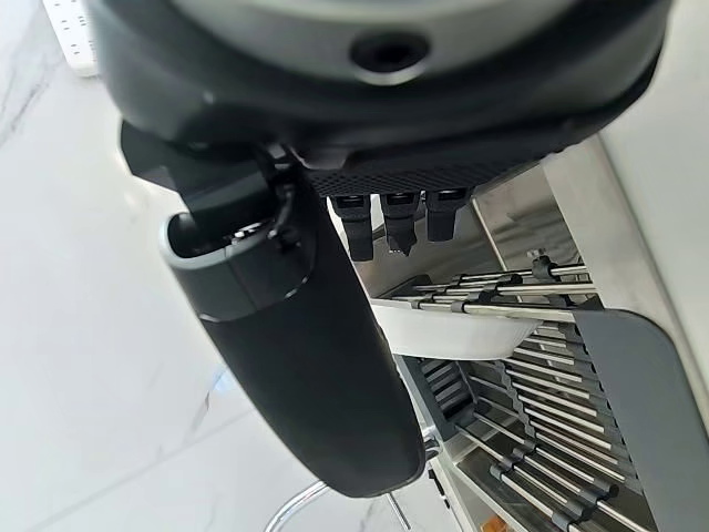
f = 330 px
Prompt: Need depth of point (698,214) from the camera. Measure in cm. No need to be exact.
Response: Estimated at 7 cm.

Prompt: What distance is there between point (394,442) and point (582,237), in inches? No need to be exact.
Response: Just about 4 in.

